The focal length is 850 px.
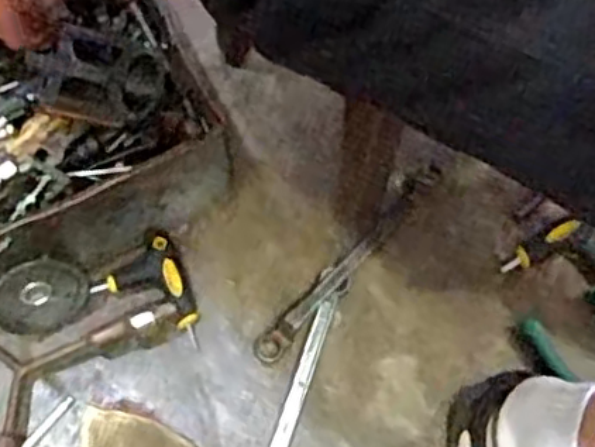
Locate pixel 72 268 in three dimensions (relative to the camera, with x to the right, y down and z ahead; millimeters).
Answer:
(-171, 35, 646)

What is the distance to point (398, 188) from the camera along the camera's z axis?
2.320 feet

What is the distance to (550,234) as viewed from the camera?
682 millimetres

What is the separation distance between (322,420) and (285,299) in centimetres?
10.1

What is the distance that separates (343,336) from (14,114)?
0.315 meters

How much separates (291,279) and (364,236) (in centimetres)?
6.8

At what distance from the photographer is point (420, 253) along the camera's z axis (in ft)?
2.269

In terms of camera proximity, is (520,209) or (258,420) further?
(520,209)

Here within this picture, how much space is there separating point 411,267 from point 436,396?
107 mm

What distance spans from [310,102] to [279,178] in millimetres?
78

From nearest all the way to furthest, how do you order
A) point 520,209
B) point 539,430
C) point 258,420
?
point 539,430
point 258,420
point 520,209

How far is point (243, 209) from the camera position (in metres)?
0.717

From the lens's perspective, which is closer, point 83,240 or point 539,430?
point 539,430

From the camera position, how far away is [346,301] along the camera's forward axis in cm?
67.4

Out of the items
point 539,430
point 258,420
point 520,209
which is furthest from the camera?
point 520,209

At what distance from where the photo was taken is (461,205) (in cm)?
70.7

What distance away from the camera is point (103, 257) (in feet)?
2.214

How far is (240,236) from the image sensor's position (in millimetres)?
704

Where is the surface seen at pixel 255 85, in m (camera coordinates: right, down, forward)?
(-0.037, -0.120, 0.771)

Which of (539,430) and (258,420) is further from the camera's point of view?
(258,420)

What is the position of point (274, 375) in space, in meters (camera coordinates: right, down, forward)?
(-0.018, 0.118, 0.648)

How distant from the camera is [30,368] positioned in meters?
0.641

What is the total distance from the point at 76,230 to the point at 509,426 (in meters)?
0.348
